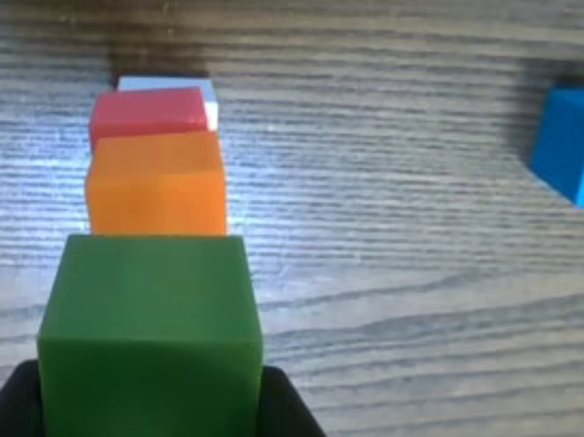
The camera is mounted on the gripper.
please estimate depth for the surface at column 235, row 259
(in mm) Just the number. 97
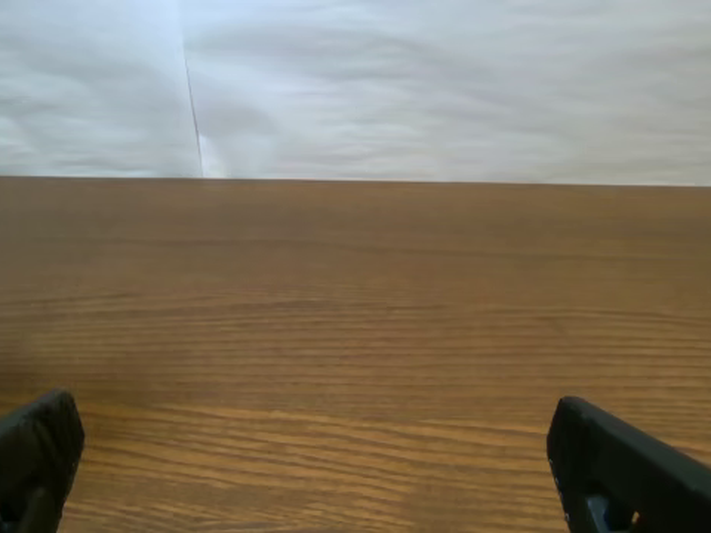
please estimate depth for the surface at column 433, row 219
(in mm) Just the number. 537
